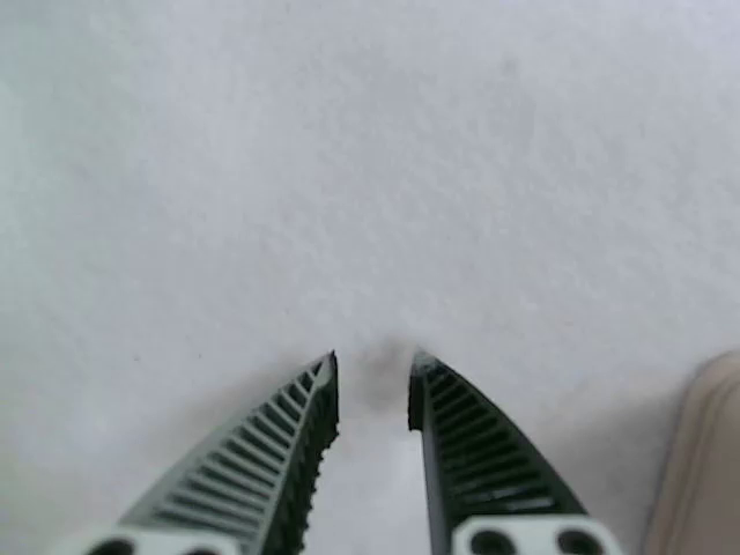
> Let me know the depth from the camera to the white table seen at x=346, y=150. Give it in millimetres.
129 mm
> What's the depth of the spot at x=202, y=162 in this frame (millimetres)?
130 mm
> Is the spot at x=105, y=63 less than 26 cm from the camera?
yes
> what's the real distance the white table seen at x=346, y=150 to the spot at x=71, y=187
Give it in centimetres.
7.0 cm
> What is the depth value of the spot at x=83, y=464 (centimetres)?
14.0 cm
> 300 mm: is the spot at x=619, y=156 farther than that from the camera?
no
